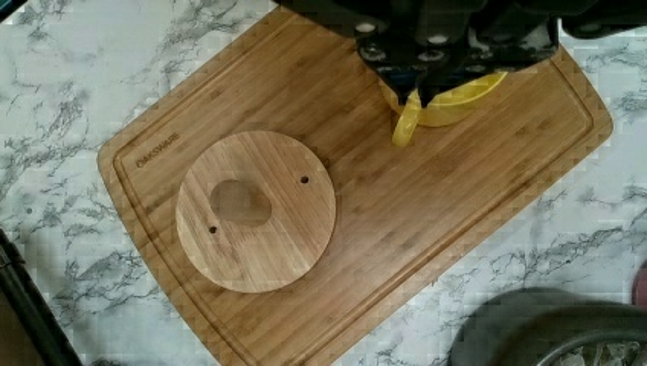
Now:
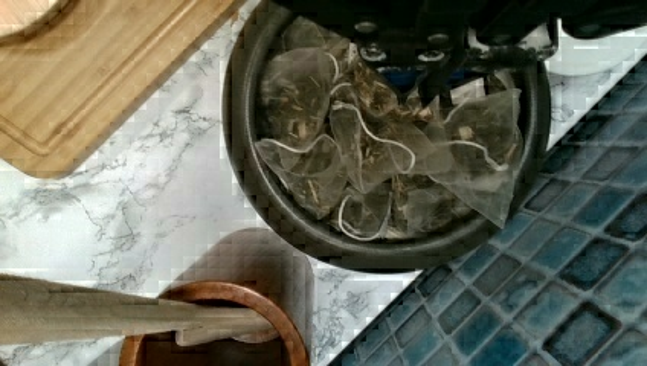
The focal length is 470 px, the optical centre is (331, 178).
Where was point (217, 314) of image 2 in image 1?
out of view
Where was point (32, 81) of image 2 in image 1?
[271, 320]
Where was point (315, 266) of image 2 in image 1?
out of view
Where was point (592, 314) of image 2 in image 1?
out of view
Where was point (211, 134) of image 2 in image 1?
out of view
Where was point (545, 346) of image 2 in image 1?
out of view
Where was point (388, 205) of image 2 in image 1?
out of view
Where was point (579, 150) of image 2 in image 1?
out of view
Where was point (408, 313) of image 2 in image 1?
out of view
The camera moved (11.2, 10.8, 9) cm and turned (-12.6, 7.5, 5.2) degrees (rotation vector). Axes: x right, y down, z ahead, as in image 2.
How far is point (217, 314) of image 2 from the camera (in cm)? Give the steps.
Same point in image 1: out of view, so can't triangulate
Estimated depth ≈ 23.0 cm
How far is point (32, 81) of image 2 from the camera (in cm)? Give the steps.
Same point in image 1: (271, 320)
Lens distortion: small
Without the rotation = (271, 320) rotated by (12.6, -7.5, -5.2) degrees = (219, 222)
Parallax in x = 219 - 32 = 187 px
Pixels from centre = 219 - 331 = -112 px
Depth = (focal length · move right - pixels from centre · move ahead) / parallax = (470 · 11.2 - (-112) · 9) / 187 = (5264 - (-1008)) / 187 = 6272 / 187 = 33.5 cm
